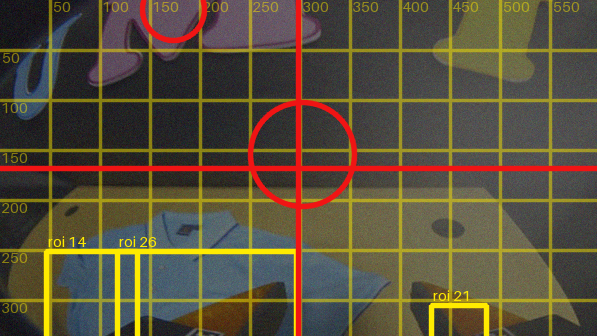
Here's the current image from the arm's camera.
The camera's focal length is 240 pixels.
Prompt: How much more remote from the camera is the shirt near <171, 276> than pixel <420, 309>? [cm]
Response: Along the optical axis, the shirt near <171, 276> is offset behind pixel <420, 309> by 18.5 centimeters.

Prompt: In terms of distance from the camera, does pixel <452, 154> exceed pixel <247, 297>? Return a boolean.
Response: True

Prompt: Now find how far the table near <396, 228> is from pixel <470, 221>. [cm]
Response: A straight line from pixel <470, 221> to the table near <396, 228> would be 14.6 centimeters long.

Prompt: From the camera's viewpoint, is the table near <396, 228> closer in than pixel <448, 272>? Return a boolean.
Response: False

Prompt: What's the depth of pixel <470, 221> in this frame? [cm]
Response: From where the picture was taken, pixel <470, 221> is about 33.0 centimeters away.

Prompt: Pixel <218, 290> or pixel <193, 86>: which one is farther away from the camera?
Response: Of pixel <218, 290> and pixel <193, 86>, the one farther from the camera is pixel <193, 86>.

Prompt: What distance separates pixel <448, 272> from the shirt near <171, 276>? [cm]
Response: The Euclidean distance from pixel <448, 272> to the shirt near <171, 276> measures 40.0 centimeters.

